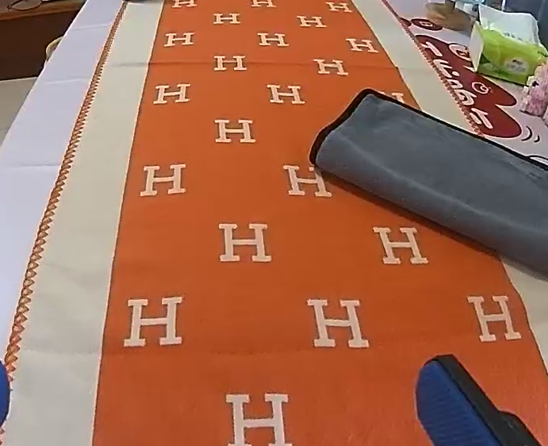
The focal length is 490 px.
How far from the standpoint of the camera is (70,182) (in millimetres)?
488

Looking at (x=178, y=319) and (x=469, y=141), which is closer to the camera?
(x=178, y=319)

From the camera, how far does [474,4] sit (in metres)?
0.825

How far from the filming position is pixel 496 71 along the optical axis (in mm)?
734

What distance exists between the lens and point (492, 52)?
71.5 centimetres

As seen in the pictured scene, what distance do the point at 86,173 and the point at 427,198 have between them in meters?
0.361

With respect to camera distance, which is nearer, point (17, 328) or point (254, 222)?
point (17, 328)

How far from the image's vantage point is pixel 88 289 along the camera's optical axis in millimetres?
395

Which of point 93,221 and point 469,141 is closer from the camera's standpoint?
point 93,221

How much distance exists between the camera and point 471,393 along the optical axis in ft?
0.313

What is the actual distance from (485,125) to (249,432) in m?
0.526

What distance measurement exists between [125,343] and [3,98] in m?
2.044

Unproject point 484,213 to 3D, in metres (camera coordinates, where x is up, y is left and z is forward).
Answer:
(0.009, -0.217, 0.470)

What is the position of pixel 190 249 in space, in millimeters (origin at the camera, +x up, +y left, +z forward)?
(-24, 75, 437)

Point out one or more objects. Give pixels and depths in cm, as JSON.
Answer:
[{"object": "grey towel", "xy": [445, 179], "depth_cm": 51.5}, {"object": "orange H-patterned runner", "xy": [266, 286], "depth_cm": 41.5}]

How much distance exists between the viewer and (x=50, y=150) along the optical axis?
0.526m

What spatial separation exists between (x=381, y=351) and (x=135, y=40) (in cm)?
62.2

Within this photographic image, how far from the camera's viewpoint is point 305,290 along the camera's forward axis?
16.36 inches
